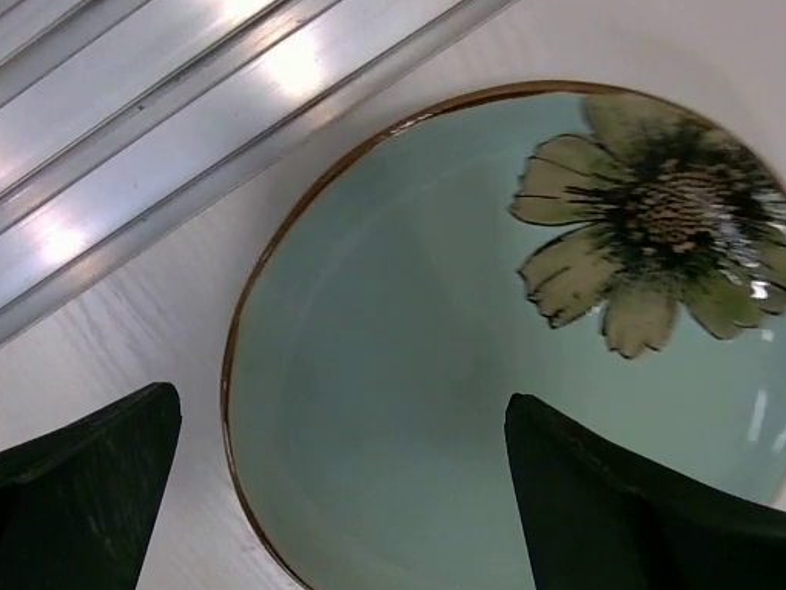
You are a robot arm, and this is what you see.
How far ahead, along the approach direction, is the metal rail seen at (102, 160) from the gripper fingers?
roughly 69 millimetres

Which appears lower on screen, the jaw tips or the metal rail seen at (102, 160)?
the jaw tips

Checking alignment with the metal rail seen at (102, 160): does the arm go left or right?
left

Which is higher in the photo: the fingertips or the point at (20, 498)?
the fingertips

